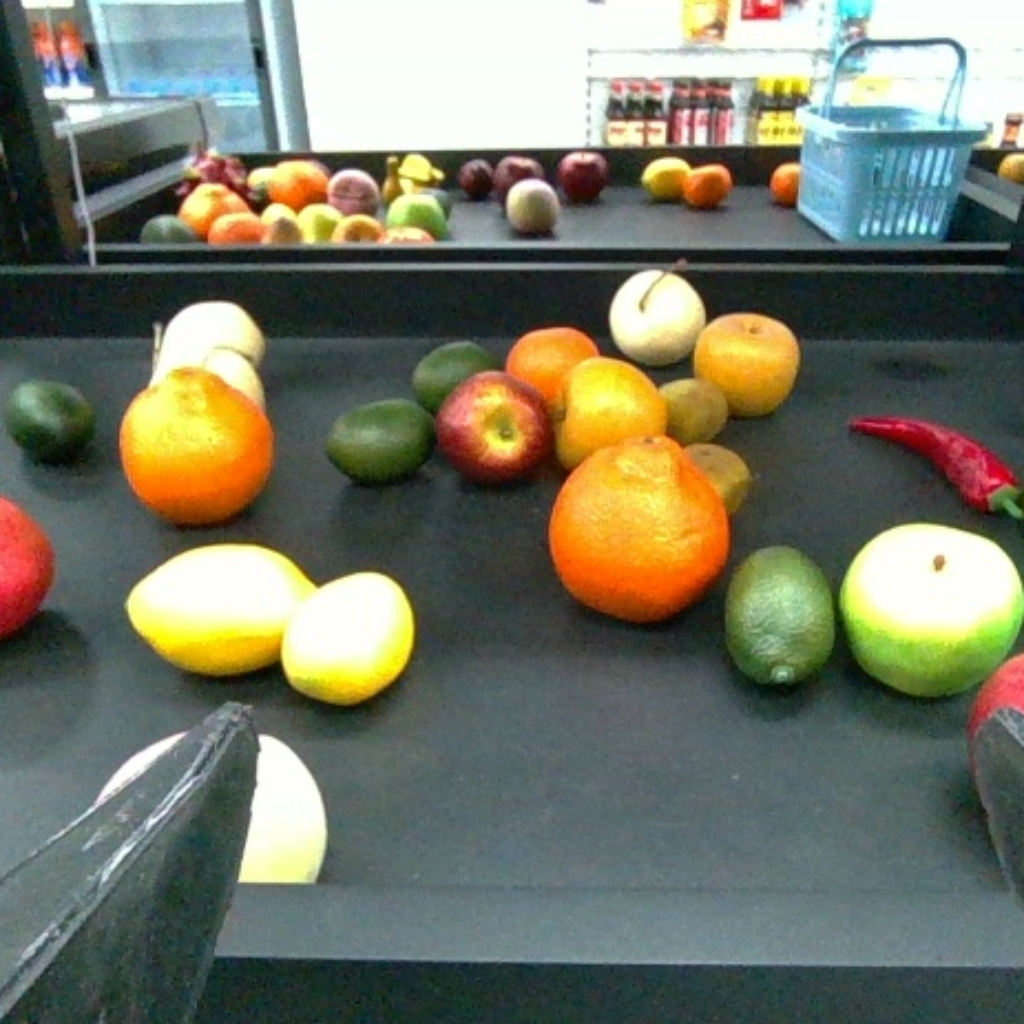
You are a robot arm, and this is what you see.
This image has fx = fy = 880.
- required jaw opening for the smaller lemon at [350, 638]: 0.067 meters
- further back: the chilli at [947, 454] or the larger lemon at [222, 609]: The chilli
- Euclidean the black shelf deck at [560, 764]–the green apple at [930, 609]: 0.194 meters
